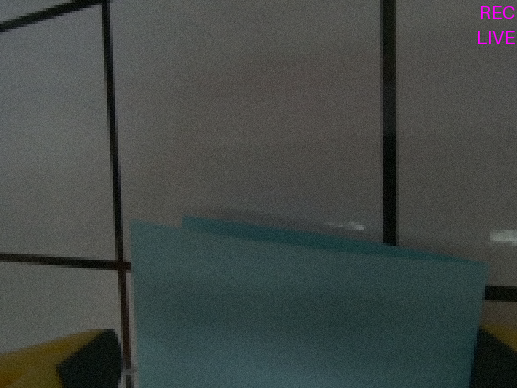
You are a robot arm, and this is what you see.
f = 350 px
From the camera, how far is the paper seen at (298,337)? 106 mm
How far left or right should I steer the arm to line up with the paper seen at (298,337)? 3 mm to the right
